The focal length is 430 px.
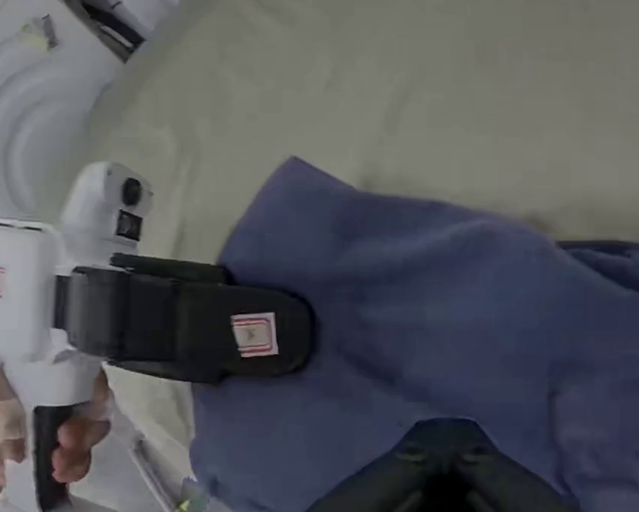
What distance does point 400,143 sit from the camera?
0.283m

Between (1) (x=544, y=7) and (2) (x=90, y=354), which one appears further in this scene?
(1) (x=544, y=7)

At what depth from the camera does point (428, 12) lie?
33.3cm

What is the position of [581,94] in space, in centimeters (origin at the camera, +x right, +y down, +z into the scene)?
(15.9, -10.3, 21.9)

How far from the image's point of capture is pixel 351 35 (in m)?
0.376

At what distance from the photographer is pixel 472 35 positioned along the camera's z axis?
0.290 metres

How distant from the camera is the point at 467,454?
8.1 cm

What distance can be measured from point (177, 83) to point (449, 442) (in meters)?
0.598

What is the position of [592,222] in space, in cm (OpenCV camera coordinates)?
(14.0, -1.7, 18.9)

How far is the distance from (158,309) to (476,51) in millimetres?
273

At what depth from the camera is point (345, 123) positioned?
323 mm

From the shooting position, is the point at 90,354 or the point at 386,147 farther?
the point at 386,147

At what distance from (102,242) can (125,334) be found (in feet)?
0.192

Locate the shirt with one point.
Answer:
[429,319]

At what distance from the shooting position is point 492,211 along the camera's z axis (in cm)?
22.5

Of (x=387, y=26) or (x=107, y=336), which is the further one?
(x=387, y=26)

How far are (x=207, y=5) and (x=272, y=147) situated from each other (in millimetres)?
516

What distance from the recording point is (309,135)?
34.0 cm
